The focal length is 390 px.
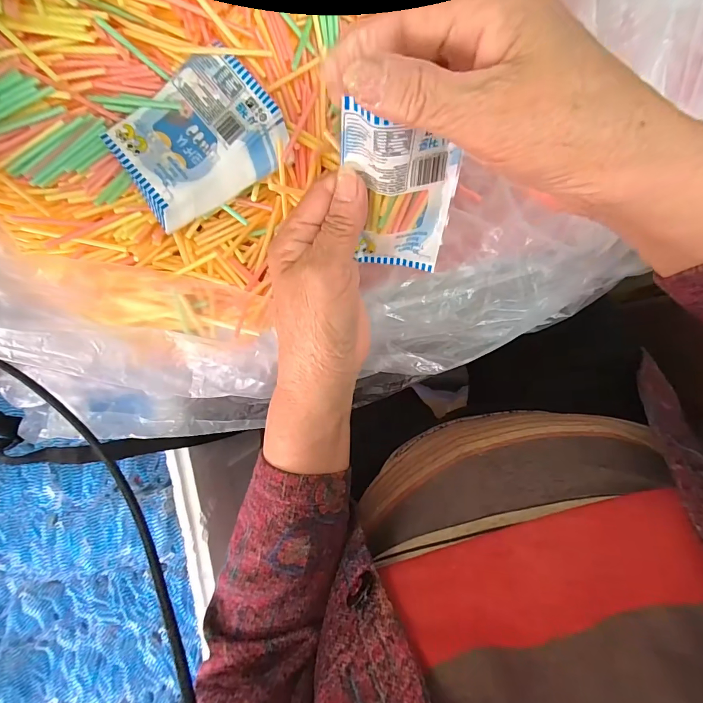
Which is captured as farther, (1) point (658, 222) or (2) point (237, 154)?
(2) point (237, 154)

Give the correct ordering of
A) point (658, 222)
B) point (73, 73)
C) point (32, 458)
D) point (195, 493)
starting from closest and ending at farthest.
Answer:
point (658, 222) → point (73, 73) → point (32, 458) → point (195, 493)

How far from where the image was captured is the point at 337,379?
0.732ft

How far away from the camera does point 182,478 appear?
0.452 meters

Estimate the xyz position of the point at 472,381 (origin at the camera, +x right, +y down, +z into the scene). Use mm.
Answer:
(148, 37, 477)

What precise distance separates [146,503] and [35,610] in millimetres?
224

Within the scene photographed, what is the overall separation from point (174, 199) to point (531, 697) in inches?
12.52

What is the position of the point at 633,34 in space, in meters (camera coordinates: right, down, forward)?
(0.173, -0.195, 0.239)

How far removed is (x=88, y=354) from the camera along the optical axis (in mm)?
229

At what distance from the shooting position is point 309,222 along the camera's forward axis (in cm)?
20.9

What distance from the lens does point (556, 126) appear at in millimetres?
137

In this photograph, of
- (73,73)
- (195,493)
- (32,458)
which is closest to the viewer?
(73,73)

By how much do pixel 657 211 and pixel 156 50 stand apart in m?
0.307

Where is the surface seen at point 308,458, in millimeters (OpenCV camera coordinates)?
(-26, 65, 235)

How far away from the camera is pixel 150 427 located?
0.281 metres

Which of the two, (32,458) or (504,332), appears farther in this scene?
(32,458)

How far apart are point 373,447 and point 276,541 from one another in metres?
0.222

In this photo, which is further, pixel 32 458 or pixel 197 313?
pixel 32 458

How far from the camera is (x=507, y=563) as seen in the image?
0.199 m

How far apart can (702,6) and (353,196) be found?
25.9cm

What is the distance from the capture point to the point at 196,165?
0.857ft

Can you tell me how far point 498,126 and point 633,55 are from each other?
0.183 meters

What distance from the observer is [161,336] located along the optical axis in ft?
0.801
